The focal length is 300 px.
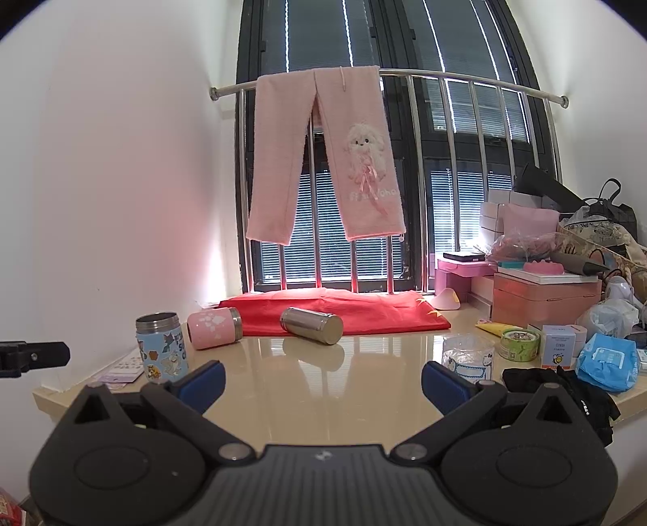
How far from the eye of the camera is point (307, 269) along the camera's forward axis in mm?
1148

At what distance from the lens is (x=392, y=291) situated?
3.605 feet

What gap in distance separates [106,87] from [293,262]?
89.4 centimetres

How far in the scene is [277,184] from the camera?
38.43 inches

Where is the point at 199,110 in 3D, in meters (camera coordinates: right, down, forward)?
(-0.477, -0.679, 0.913)

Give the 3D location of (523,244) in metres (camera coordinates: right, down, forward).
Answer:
(0.485, -0.112, 0.616)

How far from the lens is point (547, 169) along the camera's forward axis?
98.5 centimetres

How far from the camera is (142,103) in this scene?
0.585 meters

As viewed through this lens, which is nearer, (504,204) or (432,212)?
(504,204)

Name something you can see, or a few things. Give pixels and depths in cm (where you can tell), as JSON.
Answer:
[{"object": "clear plastic cup", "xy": [467, 358]}, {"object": "red cloth", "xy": [336, 312]}, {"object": "pink cup", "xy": [214, 327], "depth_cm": 61.6}]

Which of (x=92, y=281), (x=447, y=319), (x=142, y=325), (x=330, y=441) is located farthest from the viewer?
(x=447, y=319)

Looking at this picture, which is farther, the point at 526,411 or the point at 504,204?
the point at 504,204

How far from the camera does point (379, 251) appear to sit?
3.756 feet

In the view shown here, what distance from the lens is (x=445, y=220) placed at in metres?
1.085

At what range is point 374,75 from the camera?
0.905 metres

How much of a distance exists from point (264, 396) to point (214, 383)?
339 mm

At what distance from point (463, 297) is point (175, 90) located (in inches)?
46.22

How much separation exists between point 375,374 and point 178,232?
73.8cm
